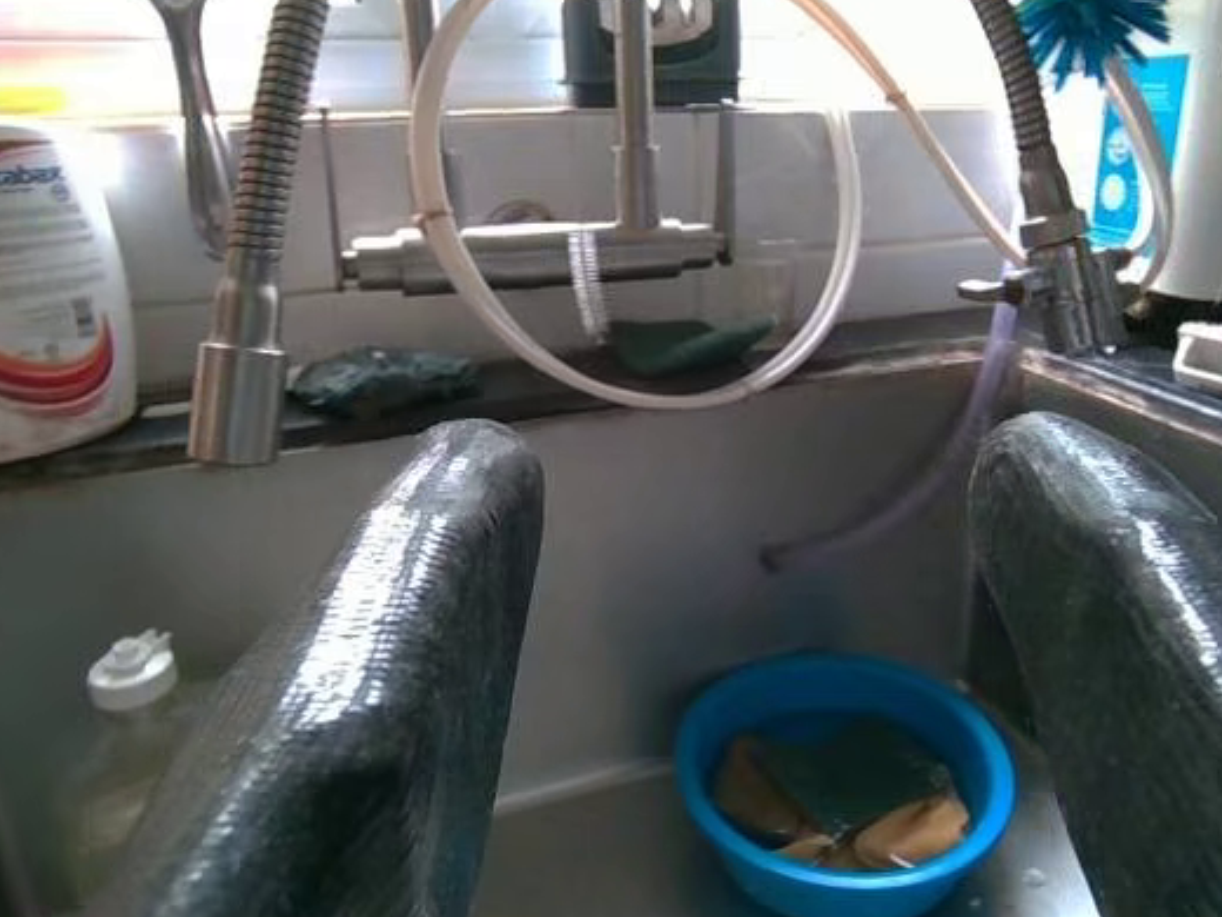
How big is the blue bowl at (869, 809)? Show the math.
Physical size ≈ 14.9 cm
Endpoints: (765, 660), (934, 903)
Apparent size = sqrt((934 - 765)^2 + (903 - 660)^2) = 296 px
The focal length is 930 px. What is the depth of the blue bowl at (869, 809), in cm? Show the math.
Depth = focal length * physical size / apparent size = 930 * 14.9 / 296 = 46.8 cm
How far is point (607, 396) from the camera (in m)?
0.43
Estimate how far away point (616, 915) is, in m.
0.43
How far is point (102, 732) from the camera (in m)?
0.35
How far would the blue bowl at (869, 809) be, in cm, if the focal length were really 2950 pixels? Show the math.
Depth = focal length * physical size / apparent size = 2950 * 14.9 / 296 = 148.5 cm
